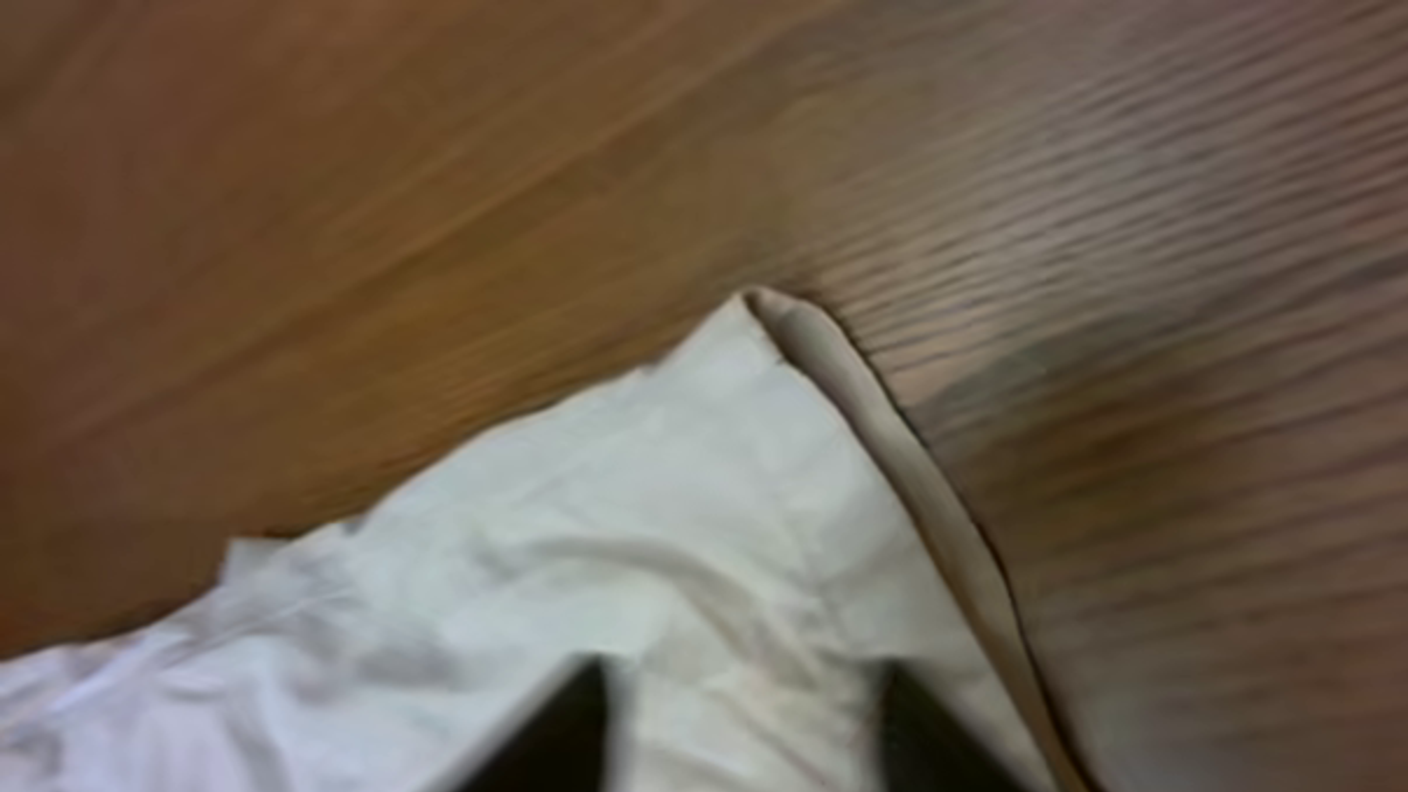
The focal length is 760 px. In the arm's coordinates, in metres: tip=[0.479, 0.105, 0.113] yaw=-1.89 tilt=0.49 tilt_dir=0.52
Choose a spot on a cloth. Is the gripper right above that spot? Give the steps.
Cloth: at (666, 526)
Where the gripper would land: (898, 513)
Offset right in the picture ≈ -0.066 m
Offset up in the picture ≈ -0.010 m
Picture right, in the arm's axes = (cos(yaw), sin(yaw)) = (cos(-1.89), sin(-1.89)) = (-0.314, -0.949)
Picture up, in the arm's axes = (-sin(yaw), cos(yaw)) = (0.949, -0.314)
Move = offset right * picture right + offset up * picture up = -0.066 * (-0.314, -0.949) + (-0.010) * (0.949, -0.314) = (0.011, 0.066) m
New position = tip + move = (0.479, 0.105) + (0.011, 0.066) = (0.490, 0.171) m
Length of the move = sqrt(0.011^2 + 0.066^2) = 0.067 m
Lined up (within 0.02 m)? 0.067 >= 0.02, so no
